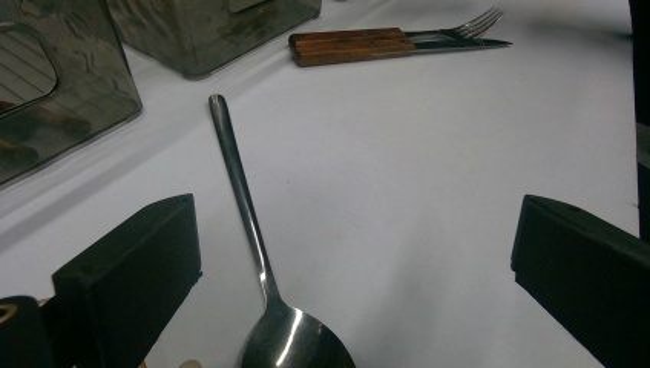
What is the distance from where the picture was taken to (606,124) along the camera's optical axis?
0.24m

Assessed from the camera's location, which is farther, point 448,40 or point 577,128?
point 448,40

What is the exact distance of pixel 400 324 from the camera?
0.428 feet

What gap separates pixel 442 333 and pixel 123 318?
115 millimetres

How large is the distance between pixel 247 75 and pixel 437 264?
6.71 inches

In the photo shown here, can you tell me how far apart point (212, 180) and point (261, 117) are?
5.5 cm

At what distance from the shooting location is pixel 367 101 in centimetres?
22.4

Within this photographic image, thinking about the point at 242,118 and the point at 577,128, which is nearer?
the point at 242,118

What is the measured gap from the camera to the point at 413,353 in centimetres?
12.4

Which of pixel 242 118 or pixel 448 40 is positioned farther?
pixel 448 40

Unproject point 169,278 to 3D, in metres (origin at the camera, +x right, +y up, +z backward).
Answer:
(-0.033, -0.020, -0.070)

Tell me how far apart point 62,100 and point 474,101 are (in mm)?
246

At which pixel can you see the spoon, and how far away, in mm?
[253, 230], 150 mm

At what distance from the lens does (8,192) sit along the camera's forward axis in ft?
0.49

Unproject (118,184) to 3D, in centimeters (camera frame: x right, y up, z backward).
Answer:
(-9.9, 0.0, -15.8)

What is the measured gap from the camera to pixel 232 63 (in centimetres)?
23.4

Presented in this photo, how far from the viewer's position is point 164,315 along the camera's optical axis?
0.07m

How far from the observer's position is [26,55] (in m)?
0.13
